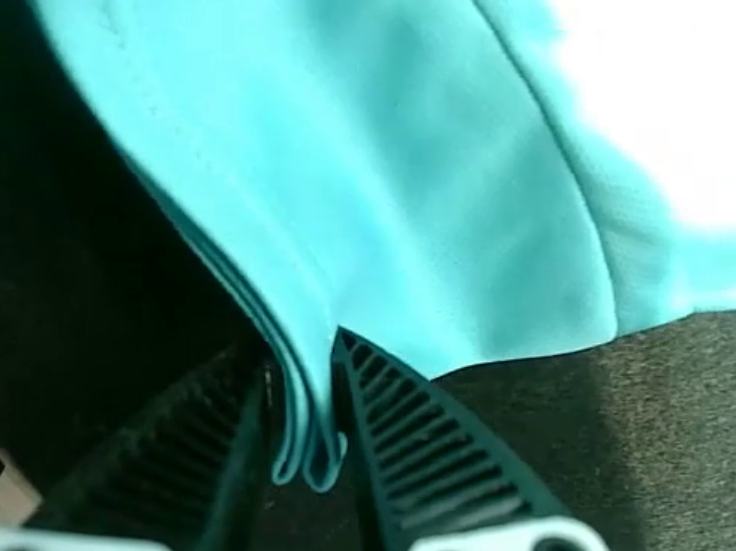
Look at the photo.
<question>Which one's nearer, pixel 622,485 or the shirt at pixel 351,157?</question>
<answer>the shirt at pixel 351,157</answer>
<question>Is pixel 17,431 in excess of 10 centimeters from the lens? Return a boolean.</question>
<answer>true</answer>
